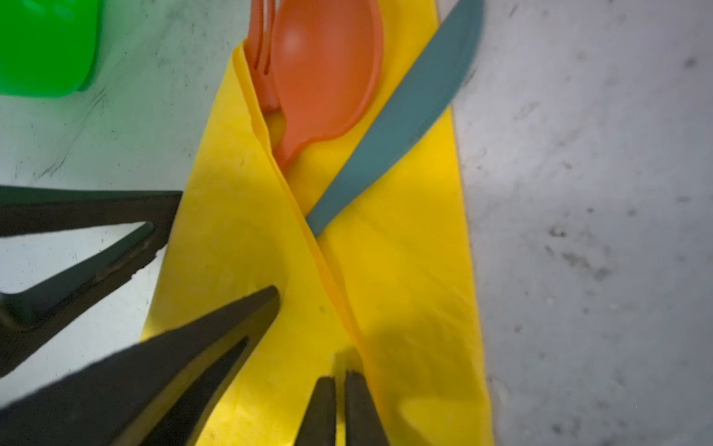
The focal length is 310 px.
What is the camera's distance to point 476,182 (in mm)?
82

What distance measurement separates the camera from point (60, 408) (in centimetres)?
4.9

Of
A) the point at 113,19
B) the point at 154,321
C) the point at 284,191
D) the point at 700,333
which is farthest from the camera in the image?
the point at 113,19

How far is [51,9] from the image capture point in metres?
0.14

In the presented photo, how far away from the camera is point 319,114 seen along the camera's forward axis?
9.2cm

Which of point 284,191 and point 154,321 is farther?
point 154,321

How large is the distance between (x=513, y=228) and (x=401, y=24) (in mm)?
60

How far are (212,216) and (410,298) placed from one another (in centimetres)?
7.3

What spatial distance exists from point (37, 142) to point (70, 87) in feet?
0.29

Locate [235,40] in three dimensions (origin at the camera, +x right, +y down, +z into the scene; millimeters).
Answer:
(-49, -69, 120)

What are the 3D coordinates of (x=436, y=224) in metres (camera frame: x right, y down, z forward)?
(0.022, 0.000, 0.085)

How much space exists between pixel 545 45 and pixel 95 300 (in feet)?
0.53

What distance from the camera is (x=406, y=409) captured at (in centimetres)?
9.0

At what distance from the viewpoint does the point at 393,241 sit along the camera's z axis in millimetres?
91

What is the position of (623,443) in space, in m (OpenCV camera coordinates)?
(0.057, 0.044, 0.070)

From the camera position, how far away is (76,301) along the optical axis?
10.2 cm

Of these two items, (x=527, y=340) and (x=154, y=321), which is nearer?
(x=527, y=340)

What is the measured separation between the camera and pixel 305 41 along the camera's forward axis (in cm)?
9.0

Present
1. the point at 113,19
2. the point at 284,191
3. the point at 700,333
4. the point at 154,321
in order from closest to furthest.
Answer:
the point at 700,333 → the point at 284,191 → the point at 154,321 → the point at 113,19

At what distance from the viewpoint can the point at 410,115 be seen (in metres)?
0.09

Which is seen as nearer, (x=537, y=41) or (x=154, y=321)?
(x=537, y=41)

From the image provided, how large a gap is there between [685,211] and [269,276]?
10.3 cm

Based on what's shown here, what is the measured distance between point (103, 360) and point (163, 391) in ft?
0.04
